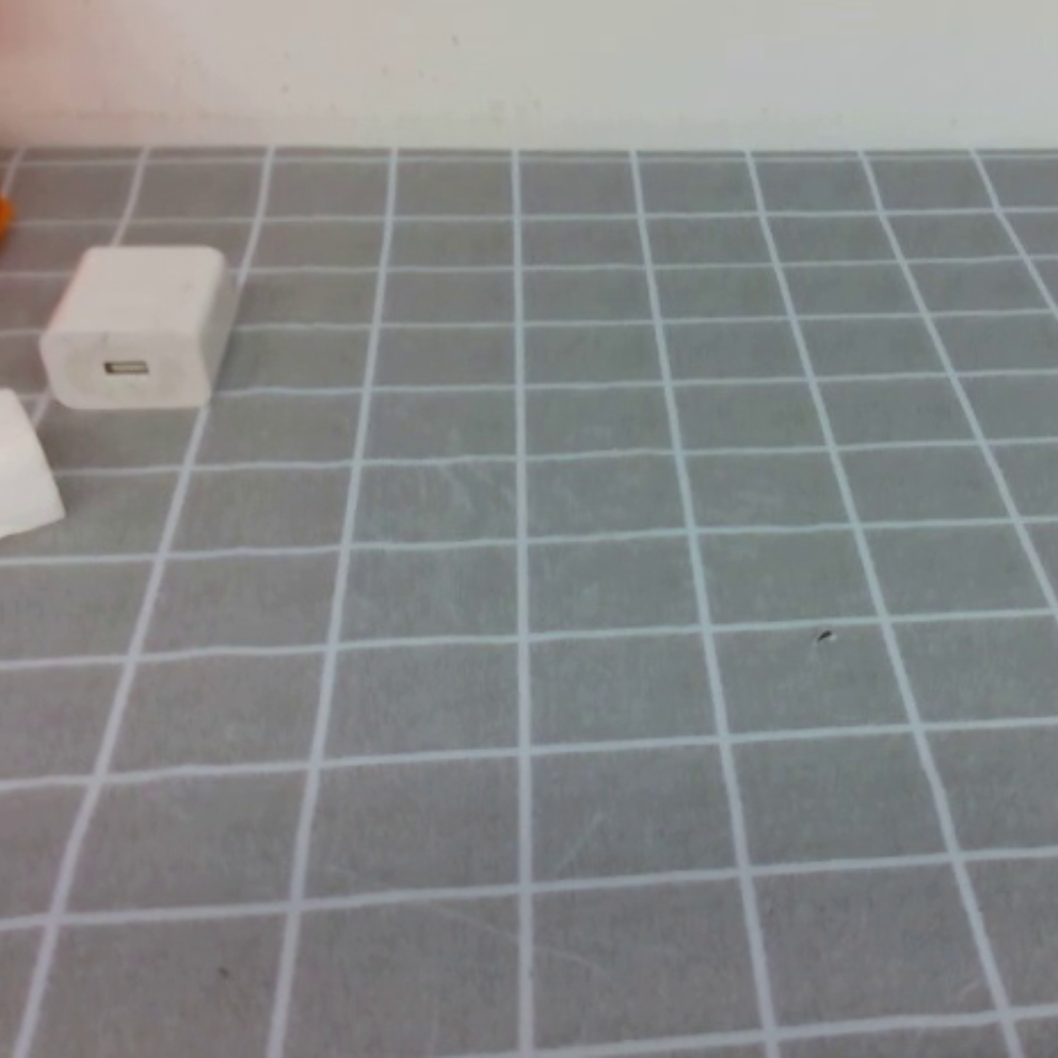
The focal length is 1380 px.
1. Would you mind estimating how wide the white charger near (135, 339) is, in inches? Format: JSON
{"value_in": 2.2}
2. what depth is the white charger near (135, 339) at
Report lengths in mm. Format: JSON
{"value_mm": 425}
